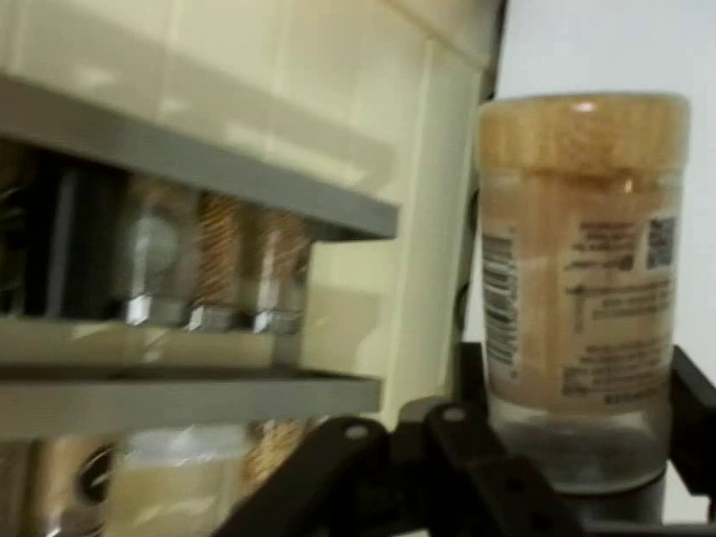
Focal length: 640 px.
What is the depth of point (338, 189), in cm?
43.1
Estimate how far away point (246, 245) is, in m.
0.42
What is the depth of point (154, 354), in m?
0.39
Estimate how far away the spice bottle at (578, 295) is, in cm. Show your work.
Physical size ≈ 8.1 cm
Edge pixels: (574, 495), (584, 93)
Size in pixels = √((584 − 574)² + (495 − 93)²) = 402 px
Distance from the camera = focal length × physical size / size in pixels = 640 × 8.1 / 402 = 12.9 cm
